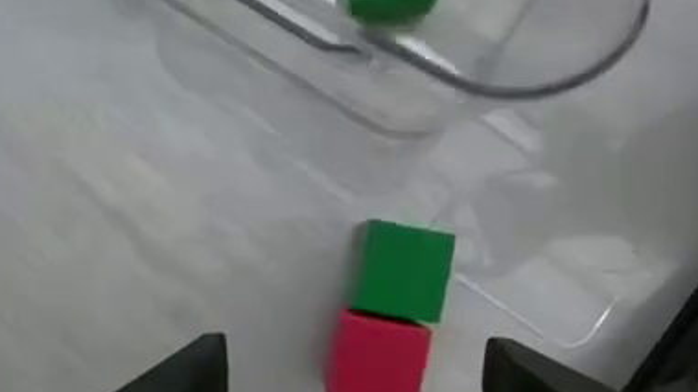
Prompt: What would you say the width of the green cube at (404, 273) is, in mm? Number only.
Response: 29

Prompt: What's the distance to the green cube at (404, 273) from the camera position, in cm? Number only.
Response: 19.4

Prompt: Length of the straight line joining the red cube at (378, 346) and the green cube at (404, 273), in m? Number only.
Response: 0.026

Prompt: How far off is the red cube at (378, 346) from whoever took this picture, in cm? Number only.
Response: 19.8

